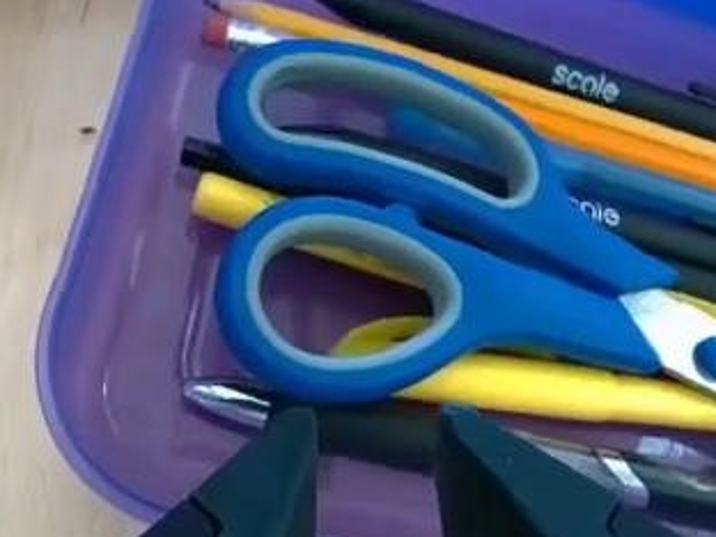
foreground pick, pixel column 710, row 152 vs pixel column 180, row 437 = pixel column 180, row 437
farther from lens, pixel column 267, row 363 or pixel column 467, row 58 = pixel column 467, row 58
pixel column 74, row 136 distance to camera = 161 millimetres
